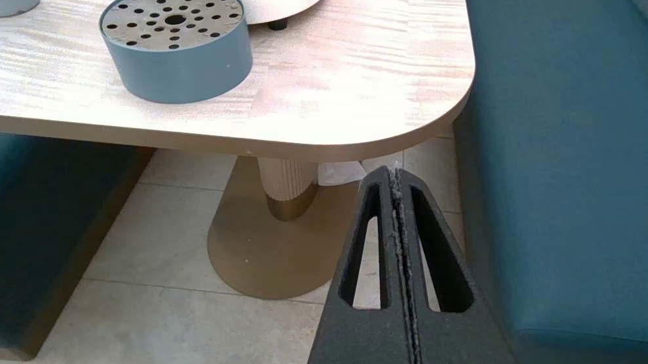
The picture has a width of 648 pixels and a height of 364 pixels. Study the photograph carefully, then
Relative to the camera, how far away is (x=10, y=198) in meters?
0.813

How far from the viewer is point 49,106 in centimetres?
37.3

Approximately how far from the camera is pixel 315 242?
3.840 ft

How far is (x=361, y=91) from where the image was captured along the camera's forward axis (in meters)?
0.380

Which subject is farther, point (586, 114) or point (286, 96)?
point (586, 114)

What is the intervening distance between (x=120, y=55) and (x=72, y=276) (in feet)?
2.926

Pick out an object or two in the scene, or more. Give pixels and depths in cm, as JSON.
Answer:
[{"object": "drip tray", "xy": [176, 42], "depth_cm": 35.0}]

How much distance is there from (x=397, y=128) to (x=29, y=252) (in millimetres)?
869

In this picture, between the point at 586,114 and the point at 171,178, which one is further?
the point at 171,178

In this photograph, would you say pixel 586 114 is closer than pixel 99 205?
Yes

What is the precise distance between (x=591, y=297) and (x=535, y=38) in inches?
27.64

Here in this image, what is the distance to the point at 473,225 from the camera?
818 mm

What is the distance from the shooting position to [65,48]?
1.429 feet

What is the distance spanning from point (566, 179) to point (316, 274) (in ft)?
2.131

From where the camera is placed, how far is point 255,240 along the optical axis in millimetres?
1180

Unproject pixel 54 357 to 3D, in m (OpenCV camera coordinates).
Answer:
(-0.612, 0.401, 0.973)

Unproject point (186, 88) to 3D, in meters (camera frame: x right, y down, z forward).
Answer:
(-0.114, -0.078, 0.363)

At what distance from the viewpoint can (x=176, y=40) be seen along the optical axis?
1.155ft
